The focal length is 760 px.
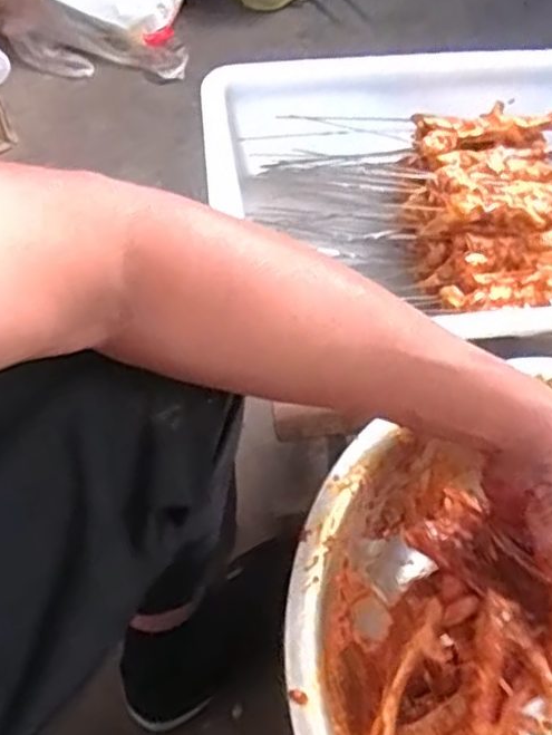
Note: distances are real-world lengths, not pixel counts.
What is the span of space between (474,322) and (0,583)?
1.097 ft

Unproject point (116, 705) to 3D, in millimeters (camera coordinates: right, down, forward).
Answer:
(-142, 302, 726)

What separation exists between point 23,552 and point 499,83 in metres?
0.549

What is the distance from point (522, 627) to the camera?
1.302ft

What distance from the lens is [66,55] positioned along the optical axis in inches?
44.35

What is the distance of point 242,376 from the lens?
325 mm

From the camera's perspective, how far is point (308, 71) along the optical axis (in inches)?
24.81

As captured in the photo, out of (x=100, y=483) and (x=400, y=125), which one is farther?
(x=400, y=125)

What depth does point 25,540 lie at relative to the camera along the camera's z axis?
1.183 feet

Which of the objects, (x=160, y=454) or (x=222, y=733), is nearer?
(x=160, y=454)

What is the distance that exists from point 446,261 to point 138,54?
747 millimetres

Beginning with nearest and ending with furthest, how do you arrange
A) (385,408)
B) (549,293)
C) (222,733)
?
(385,408) → (549,293) → (222,733)

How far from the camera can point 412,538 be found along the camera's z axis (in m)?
0.447

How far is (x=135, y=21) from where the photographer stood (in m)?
1.127

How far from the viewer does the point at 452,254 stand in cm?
60.3

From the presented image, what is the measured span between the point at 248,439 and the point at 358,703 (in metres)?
0.447

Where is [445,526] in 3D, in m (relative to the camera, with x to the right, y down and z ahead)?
(0.098, 0.091, 0.445)

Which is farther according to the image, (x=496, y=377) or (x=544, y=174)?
(x=544, y=174)

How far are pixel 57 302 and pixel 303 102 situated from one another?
1.469 ft

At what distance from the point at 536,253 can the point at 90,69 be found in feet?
2.699

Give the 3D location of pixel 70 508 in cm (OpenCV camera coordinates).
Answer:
(-9.3, 6.3, 36.0)

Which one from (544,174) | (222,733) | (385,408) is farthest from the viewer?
(222,733)

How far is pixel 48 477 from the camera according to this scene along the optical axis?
1.159ft
